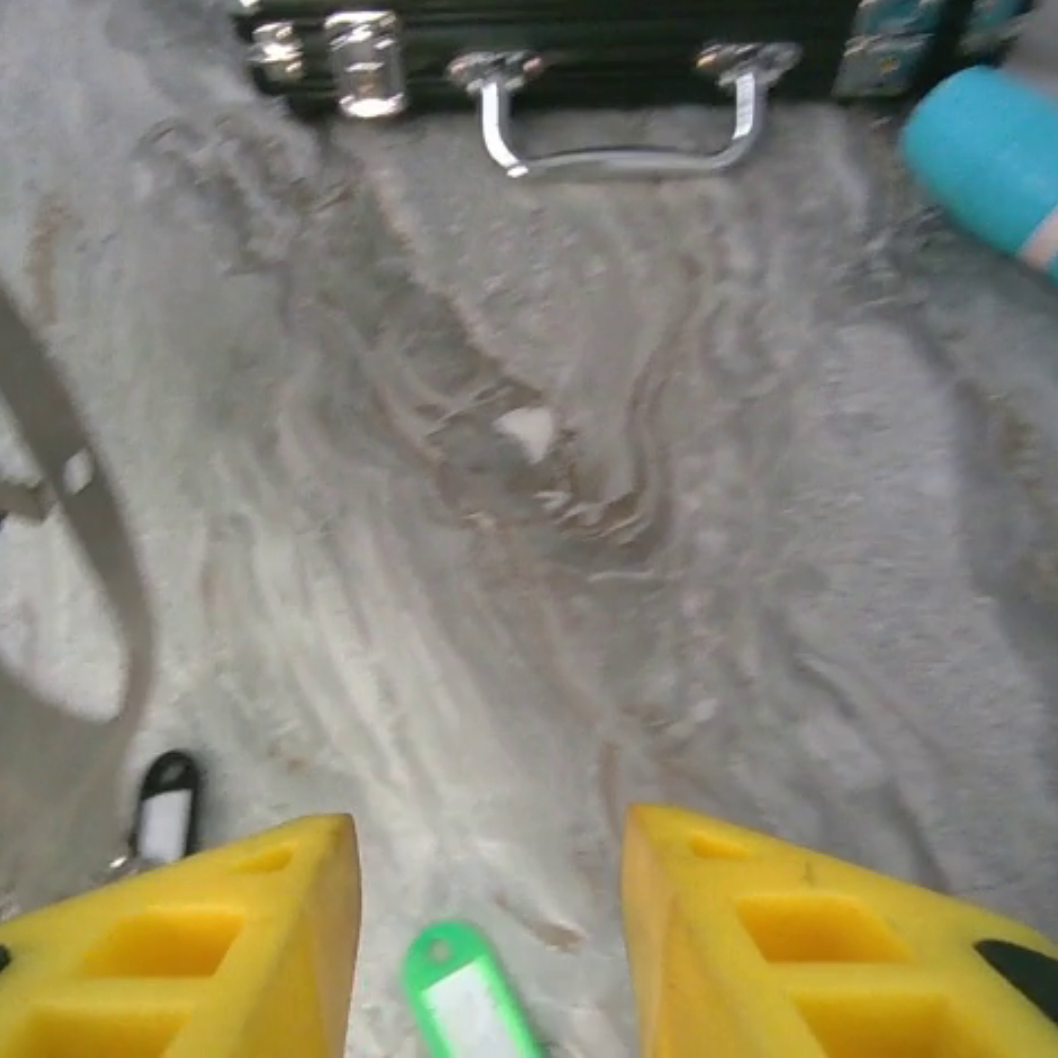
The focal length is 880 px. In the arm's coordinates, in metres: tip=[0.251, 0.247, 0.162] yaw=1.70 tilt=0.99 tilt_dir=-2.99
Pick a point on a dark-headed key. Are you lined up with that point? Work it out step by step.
Dark-headed key: pixel (167, 807)
Going straight down, the gripper lands at: (515, 963)
Gap right in the picture ~ -0.093 m
Gap up in the picture ~ 0.039 m
Picture right, in the arm's axes = (cos(yaw), sin(yaw)) = (cos(1.70), sin(1.70)) = (-0.129, 0.992)
Picture up, in the arm's axes = (-sin(yaw), cos(yaw)) = (-0.992, -0.129)
Move = gap right * picture right + gap up * picture up = -0.093 * (-0.129, 0.992) + 0.039 * (-0.992, -0.129) = (-0.027, -0.097) m
Target = tip + move = (0.251, 0.247) + (-0.027, -0.097) = (0.224, 0.150) m
Distance to move = sqrt((-0.027)**2 + (-0.097)**2) = 0.101 m
Lined up (within 0.02 m)? 0.101 >= 0.02, so no
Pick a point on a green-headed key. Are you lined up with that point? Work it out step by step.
Green-headed key: pixel (466, 1002)
Going straight down, the gripper lands at: (515, 963)
Gap right in the picture ~ -0.012 m
Gap up in the picture ~ -0.008 m
Picture right, in the arm's axes = (cos(yaw), sin(yaw)) = (cos(1.70), sin(1.70)) = (-0.129, 0.992)
Picture up, in the arm's axes = (-sin(yaw), cos(yaw)) = (-0.992, -0.129)
Move = gap right * picture right + gap up * picture up = -0.012 * (-0.129, 0.992) + (-0.008) * (-0.992, -0.129) = (0.009, -0.011) m
Target = tip + move = (0.251, 0.247) + (0.009, -0.011) = (0.260, 0.236) m
Distance to move = sqrt(0.009**2 + (-0.011)**2) = 0.014 m
Lined up (within 0.02 m)? 0.014 < 0.02, so yes
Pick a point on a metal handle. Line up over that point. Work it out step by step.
Metal handle: pixel (623, 162)
Going straight down, the gripper lands at: (515, 963)
Gap right in the picture ~ 0.051 m
Gap up in the picture ~ 0.271 m
Picture right, in the arm's axes = (cos(yaw), sin(yaw)) = (cos(1.70), sin(1.70)) = (-0.129, 0.992)
Picture up, in the arm's axes = (-sin(yaw), cos(yaw)) = (-0.992, -0.129)
Move = gap right * picture right + gap up * picture up = 0.051 * (-0.129, 0.992) + 0.271 * (-0.992, -0.129) = (-0.275, 0.016) m
Target = tip + move = (0.251, 0.247) + (-0.275, 0.016) = (-0.024, 0.263) m
Distance to move = sqrt((-0.275)**2 + 0.016**2) = 0.275 m
Lined up already (within 0.02 m)? 0.275 >= 0.02, so no
